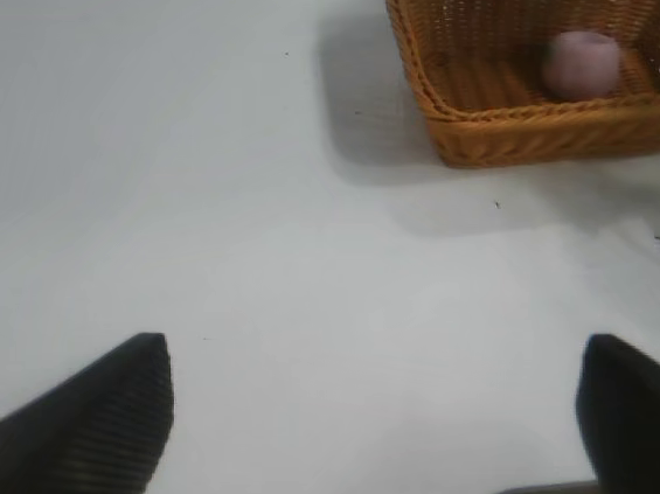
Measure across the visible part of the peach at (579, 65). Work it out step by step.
Real size ≈ 5.5 cm
Edges: (543, 65), (619, 65)
Apparent size = 619 - 543 = 76 px
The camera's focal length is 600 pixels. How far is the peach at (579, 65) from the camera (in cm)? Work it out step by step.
Distance = focal length * real size / apparent size = 600 * 5.5 / 76 = 43.4 cm
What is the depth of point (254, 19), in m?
0.540
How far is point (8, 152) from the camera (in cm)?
44.0
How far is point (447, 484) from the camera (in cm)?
31.1
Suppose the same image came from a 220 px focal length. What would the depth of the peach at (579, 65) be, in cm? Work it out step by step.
Distance = focal length * real size / apparent size = 220 * 5.5 / 76 = 15.9 cm
